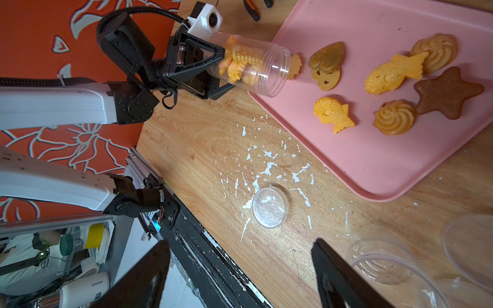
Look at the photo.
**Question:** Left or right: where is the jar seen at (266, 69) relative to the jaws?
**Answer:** Right.

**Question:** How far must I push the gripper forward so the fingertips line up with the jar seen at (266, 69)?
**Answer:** Around 19.2 cm.

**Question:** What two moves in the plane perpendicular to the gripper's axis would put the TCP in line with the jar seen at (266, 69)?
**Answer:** Right by 3.2 cm / up by 7.5 cm.

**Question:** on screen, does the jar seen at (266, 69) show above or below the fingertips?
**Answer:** Above.

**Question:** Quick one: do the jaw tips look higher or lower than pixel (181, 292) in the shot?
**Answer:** Higher.

